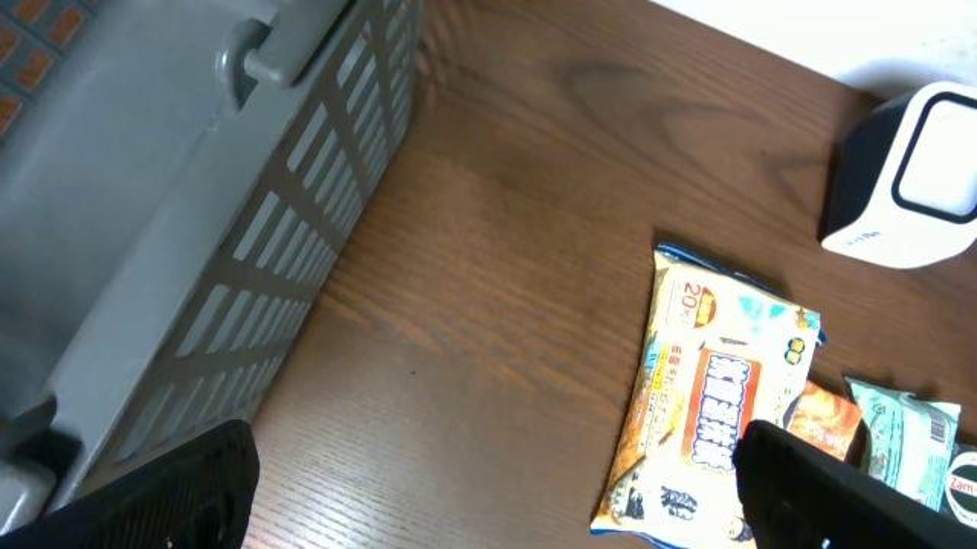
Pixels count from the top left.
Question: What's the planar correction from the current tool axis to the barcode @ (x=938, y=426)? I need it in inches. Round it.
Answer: Move 13 inches to the right and 8 inches down.

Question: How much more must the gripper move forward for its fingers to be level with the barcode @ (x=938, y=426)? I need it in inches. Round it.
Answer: Approx. 8 inches.

